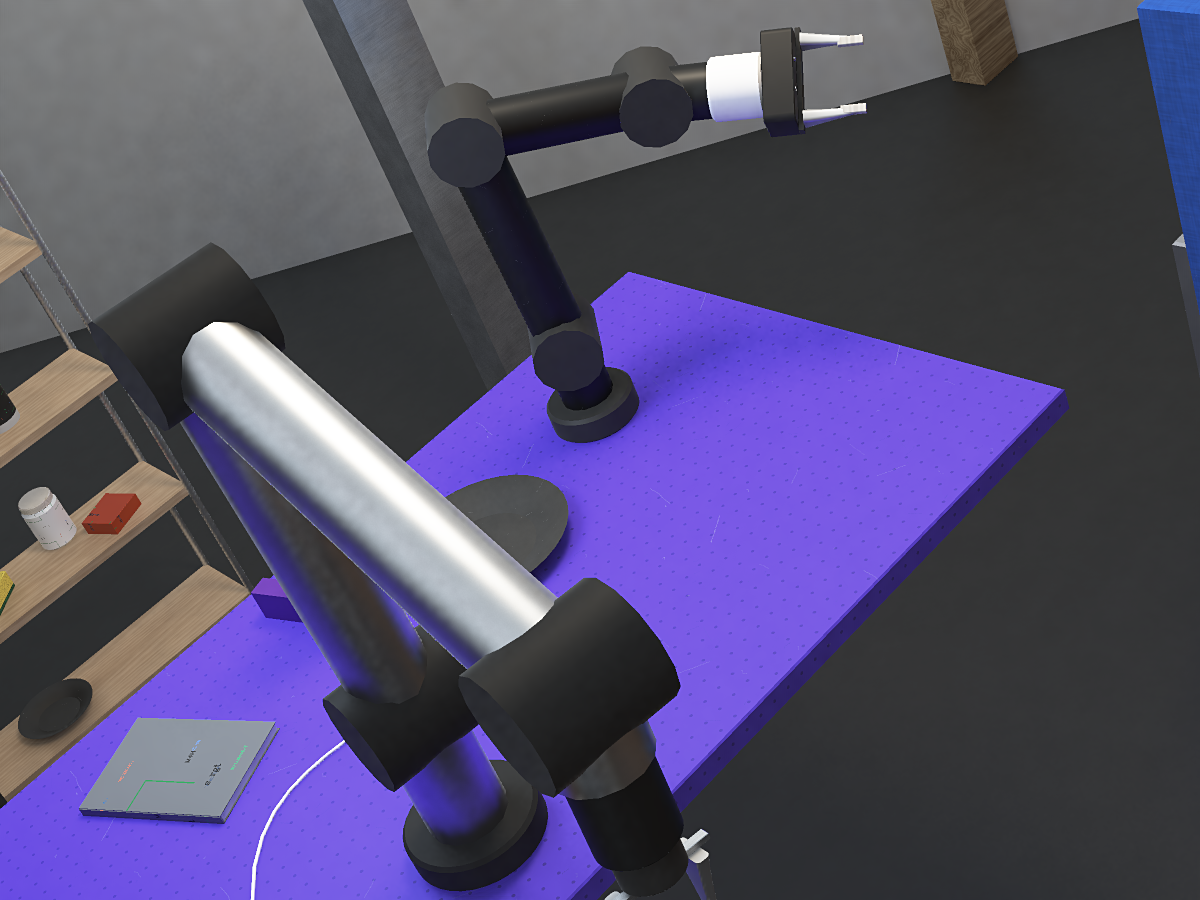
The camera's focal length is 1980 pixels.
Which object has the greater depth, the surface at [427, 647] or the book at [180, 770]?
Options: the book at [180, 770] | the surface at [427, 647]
the book at [180, 770]
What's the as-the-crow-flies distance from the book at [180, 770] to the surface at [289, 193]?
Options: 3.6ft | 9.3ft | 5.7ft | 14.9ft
9.3ft
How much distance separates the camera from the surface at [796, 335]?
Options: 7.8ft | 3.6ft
7.8ft
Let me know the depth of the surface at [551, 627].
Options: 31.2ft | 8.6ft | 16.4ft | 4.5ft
4.5ft
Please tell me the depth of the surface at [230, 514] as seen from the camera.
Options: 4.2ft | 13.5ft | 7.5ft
13.5ft
